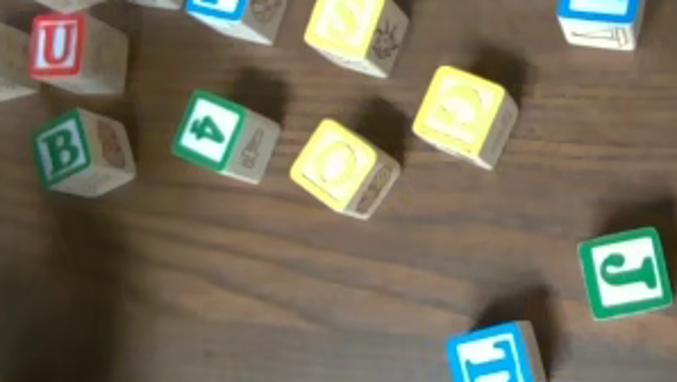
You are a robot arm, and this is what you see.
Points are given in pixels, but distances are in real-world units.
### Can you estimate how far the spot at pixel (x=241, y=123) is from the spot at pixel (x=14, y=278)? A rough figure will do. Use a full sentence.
The actual distance between the spot at pixel (x=14, y=278) and the spot at pixel (x=241, y=123) is close to 16 cm.

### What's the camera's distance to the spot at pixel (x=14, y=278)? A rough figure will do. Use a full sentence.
The camera is separated from the spot at pixel (x=14, y=278) by 41 cm.

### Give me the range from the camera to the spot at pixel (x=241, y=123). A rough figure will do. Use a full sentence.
The range from the camera to the spot at pixel (x=241, y=123) is 34 cm.

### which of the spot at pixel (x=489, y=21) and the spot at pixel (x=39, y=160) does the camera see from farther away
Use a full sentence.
In terms of distance to the camera, between the spot at pixel (x=489, y=21) and the spot at pixel (x=39, y=160) the larger belongs to the spot at pixel (x=39, y=160).

